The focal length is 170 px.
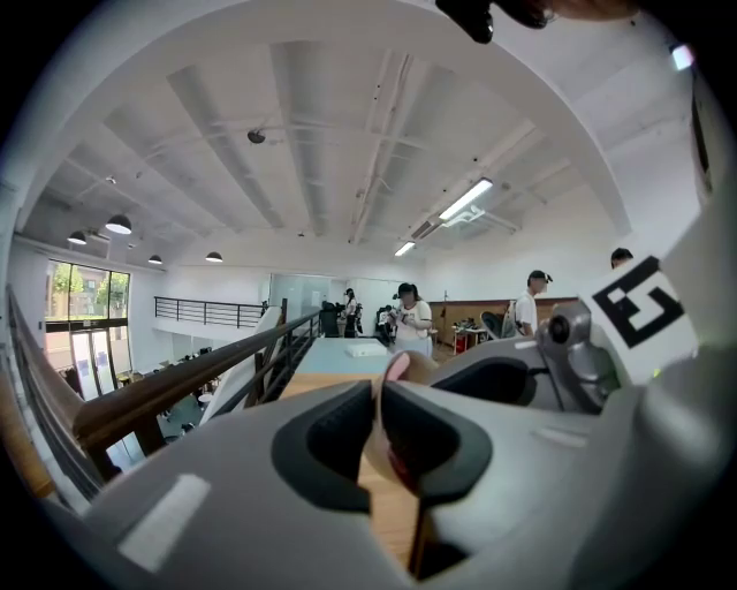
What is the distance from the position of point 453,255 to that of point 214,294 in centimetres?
828.1

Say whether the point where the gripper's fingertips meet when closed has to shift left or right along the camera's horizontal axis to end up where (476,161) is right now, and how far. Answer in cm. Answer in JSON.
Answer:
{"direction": "right", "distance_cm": 164.8}

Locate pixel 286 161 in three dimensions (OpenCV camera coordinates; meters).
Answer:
(-1.587, -2.420, 2.522)

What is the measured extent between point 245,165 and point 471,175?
422.5 cm

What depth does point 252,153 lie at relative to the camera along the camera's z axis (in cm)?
230.6

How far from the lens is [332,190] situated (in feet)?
11.769

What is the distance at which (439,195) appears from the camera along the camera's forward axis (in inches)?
127.70

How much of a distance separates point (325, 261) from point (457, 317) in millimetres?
4690

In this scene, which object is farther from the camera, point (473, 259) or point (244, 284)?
point (244, 284)

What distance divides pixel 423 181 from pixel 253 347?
3606 mm

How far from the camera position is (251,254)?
17.639 feet

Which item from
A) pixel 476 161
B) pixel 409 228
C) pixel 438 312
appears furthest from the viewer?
pixel 438 312

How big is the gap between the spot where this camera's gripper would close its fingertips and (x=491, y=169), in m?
3.112

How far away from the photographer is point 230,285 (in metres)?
5.201

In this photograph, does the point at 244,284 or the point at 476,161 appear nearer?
the point at 476,161

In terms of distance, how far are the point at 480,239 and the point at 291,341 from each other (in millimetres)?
4696

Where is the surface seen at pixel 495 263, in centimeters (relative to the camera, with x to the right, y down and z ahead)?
(283.4, -72.4, 352.2)

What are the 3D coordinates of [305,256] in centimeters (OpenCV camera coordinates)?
(-237.2, -134.2, 581.2)

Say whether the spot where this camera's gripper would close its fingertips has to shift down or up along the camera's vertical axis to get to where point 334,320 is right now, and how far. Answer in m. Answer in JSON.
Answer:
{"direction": "down", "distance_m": 0.447}

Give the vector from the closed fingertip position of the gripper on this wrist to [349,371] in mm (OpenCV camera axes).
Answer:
(-177, 495, 1061)

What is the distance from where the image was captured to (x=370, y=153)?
8.101 feet

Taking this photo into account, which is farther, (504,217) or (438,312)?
(438,312)

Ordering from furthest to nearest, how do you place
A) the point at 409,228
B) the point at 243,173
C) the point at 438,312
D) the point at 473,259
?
the point at 438,312, the point at 409,228, the point at 473,259, the point at 243,173

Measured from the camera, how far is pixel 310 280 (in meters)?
6.747

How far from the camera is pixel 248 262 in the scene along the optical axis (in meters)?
5.348

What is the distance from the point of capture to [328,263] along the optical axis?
19.545 ft

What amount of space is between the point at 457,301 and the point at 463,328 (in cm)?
128.3
